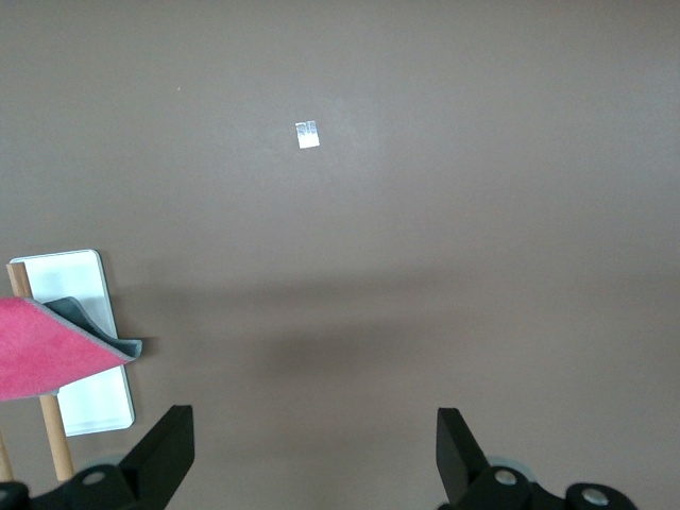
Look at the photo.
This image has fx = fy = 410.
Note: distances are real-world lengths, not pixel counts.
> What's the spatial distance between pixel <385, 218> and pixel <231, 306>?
0.231 m
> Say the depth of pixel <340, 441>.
0.573 m
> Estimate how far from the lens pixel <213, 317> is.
0.540 m
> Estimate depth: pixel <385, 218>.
0.531 m
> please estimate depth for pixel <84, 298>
0.525 m
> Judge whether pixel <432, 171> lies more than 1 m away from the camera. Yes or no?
no
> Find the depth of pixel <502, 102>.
0.516 m
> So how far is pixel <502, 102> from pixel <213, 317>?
0.462 m
